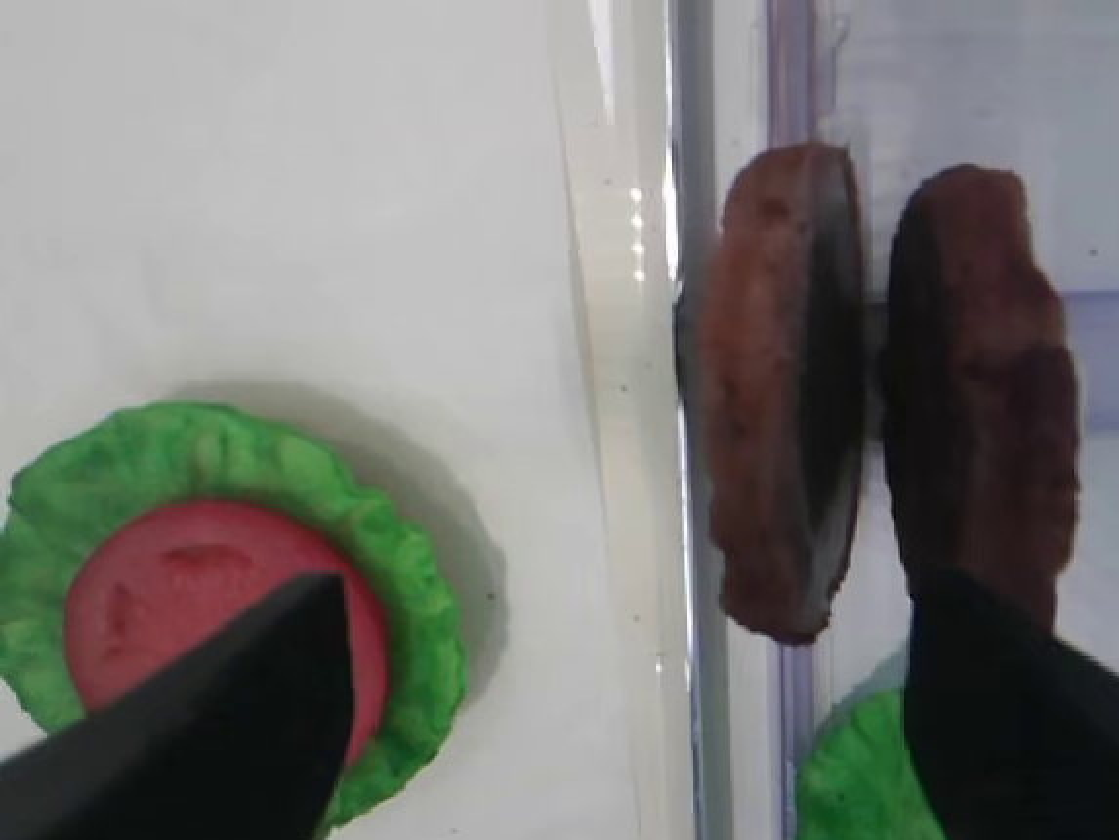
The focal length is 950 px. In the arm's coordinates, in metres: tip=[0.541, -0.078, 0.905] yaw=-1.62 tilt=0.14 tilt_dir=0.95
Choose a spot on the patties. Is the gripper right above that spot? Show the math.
Patties: pixel (782, 413)
Spot straight below the gripper: (680, 398)
Gap right in the picture ~ 0.020 m
Gap up in the picture ~ 0.020 m
Picture right, in the arm's axes = (cos(yaw), sin(yaw)) = (cos(-1.62), sin(-1.62)) = (-0.049, -0.999)
Picture up, in the arm's axes = (-sin(yaw), cos(yaw)) = (0.999, -0.049)
Move = gap right * picture right + gap up * picture up = 0.020 * (-0.049, -0.999) + 0.020 * (0.999, -0.049) = (0.019, -0.021) m
Goal = tip + move = (0.541, -0.078) + (0.019, -0.021) = (0.560, -0.099) m
Length of the move = sqrt(0.019**2 + (-0.021)**2) = 0.028 m
Lined up (within 0.02 m)? 0.028 >= 0.02, so no
